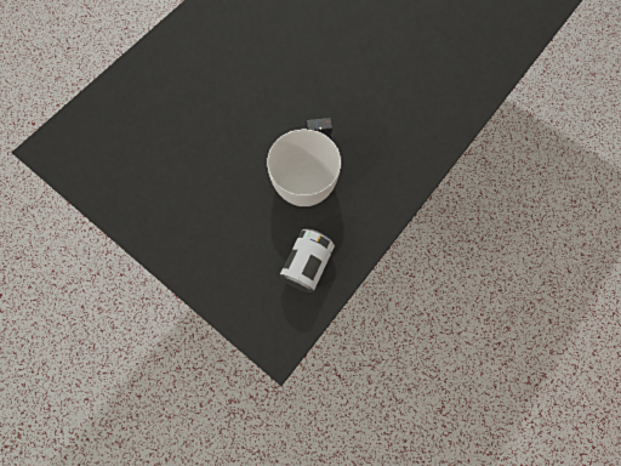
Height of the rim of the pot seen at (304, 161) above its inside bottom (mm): 101 mm
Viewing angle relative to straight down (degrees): 18 deg
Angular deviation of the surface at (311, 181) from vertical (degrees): 90 deg
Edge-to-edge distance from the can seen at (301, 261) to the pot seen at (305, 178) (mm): 54 mm
